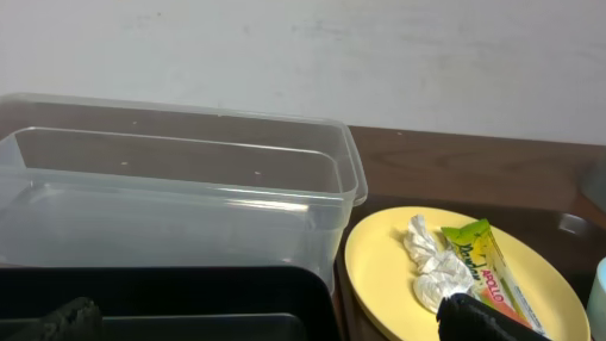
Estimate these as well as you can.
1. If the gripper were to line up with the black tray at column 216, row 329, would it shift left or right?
left
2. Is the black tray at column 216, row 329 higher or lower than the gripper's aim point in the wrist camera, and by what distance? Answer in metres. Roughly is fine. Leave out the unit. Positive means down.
+0.14
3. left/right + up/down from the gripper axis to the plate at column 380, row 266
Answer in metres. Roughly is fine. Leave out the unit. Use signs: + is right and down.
[+0.10, +0.15]
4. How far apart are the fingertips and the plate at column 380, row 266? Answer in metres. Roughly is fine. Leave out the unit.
0.27
